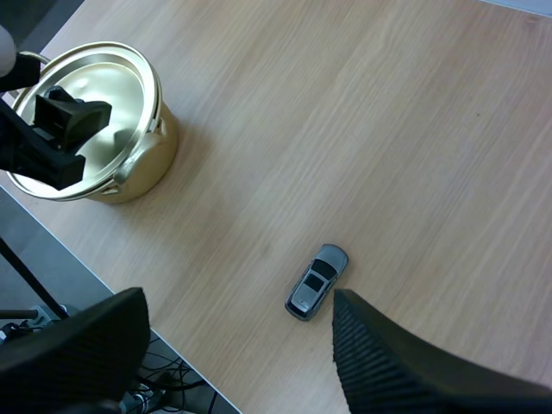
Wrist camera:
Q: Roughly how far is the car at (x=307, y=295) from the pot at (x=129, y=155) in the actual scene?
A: Close to 190 millimeters.
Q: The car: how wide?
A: That'd be about 24 millimeters.
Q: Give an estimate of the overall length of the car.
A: Probably 67 millimeters.
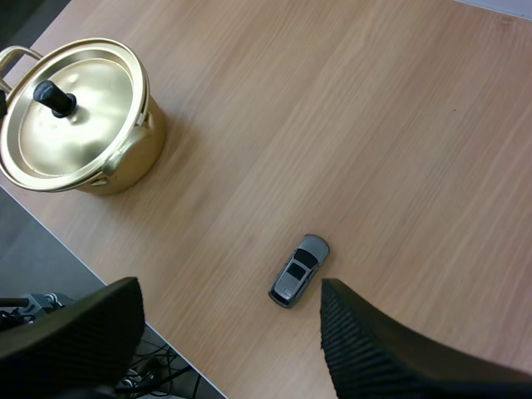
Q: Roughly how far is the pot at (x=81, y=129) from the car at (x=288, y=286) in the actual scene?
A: Close to 237 millimeters.
